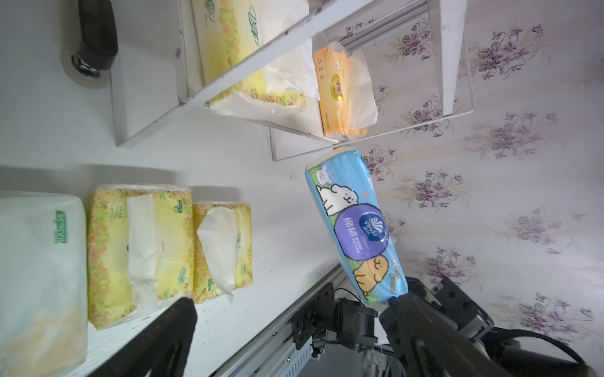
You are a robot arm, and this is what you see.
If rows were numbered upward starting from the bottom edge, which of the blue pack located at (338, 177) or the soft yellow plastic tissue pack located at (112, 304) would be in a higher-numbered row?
The blue pack.
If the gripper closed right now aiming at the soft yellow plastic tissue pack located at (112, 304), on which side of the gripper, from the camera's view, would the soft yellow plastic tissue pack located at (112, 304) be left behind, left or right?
Left.
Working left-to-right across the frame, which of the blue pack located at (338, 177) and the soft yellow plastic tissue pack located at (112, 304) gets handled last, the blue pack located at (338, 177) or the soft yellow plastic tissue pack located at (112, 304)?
The blue pack.
